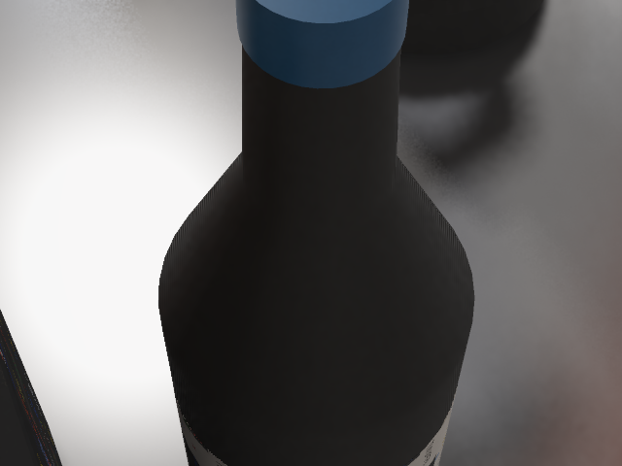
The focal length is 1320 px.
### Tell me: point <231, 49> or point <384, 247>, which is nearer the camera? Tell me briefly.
Looks like point <384, 247>.

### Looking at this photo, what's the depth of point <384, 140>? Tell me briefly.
Roughly 9.8 in from the viewpoint.

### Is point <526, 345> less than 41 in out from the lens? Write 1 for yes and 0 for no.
1

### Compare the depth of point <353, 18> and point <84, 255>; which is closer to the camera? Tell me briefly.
Point <353, 18>.

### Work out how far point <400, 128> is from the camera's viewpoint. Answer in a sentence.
The camera is 22.5 in from point <400, 128>.

